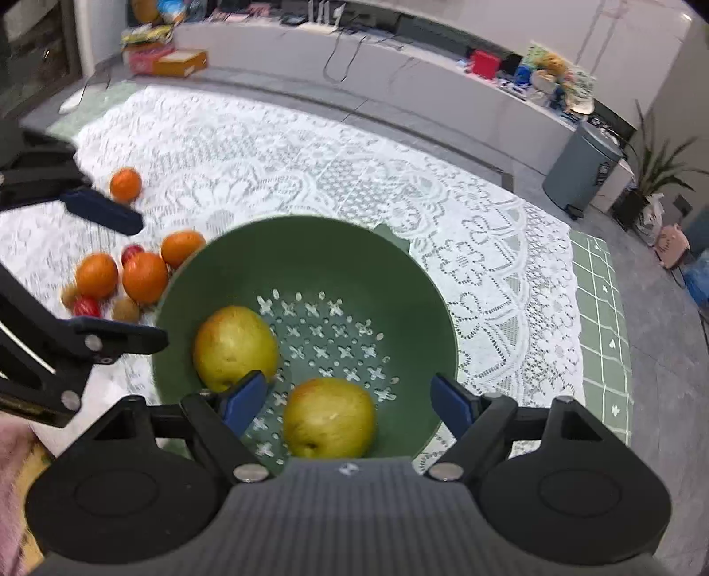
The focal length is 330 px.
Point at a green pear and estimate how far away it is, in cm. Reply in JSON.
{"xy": [328, 414], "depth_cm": 19.0}
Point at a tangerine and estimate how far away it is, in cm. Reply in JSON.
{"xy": [146, 274], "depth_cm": 24.8}
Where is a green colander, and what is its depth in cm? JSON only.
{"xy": [348, 306], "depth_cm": 29.7}
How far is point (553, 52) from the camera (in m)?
1.071
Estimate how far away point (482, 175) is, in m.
1.265
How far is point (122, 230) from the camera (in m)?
0.162
